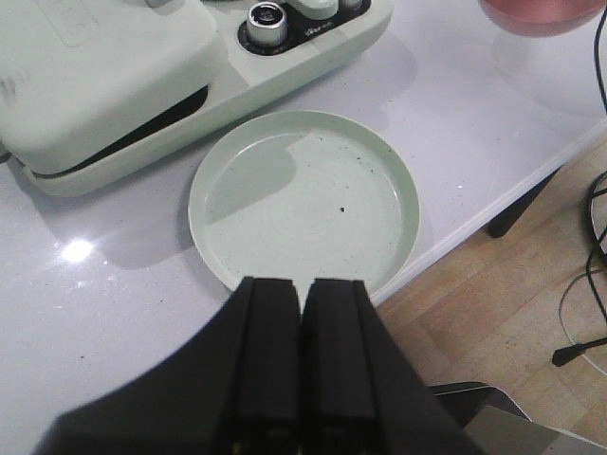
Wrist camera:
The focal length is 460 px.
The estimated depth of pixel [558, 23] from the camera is 378 mm.
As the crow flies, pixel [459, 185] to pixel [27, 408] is 368 mm.
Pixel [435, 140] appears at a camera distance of 432 mm.
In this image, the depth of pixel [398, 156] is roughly 396 mm.
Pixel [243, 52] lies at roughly 390 mm from the camera.
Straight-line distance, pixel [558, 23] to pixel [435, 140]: 132 mm.
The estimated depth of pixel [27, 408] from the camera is 310 mm.
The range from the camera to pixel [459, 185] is 410 mm.
